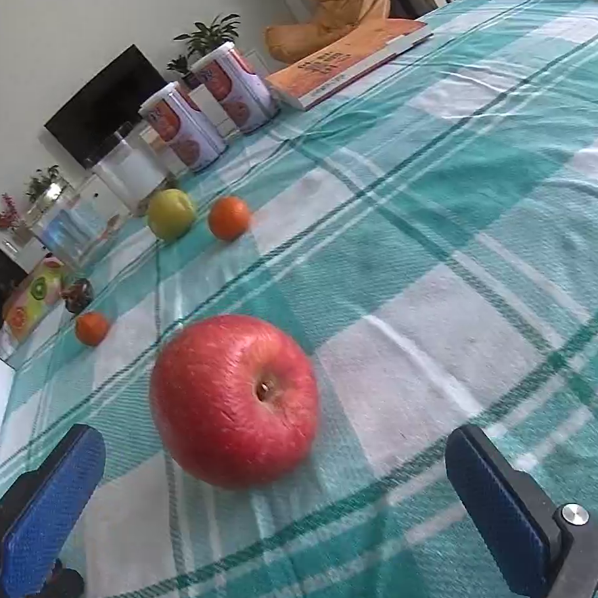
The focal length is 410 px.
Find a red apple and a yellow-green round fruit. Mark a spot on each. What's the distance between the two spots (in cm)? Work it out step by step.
Red apple: at (232, 388), depth ≈ 13.1 cm
Yellow-green round fruit: at (169, 213), depth ≈ 37.3 cm
Offset across the image ≈ 14.7 cm
Depth offset = 37.3 - 13.1 = 24.2 cm
Total distance = √(offset across the image² + depth offset²) = √(14.7² + 24.2²) = 28.3 cm
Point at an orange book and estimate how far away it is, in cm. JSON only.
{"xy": [312, 79], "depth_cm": 43.8}
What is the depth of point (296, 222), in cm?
28.3
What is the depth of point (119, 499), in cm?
20.5
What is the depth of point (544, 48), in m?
0.246
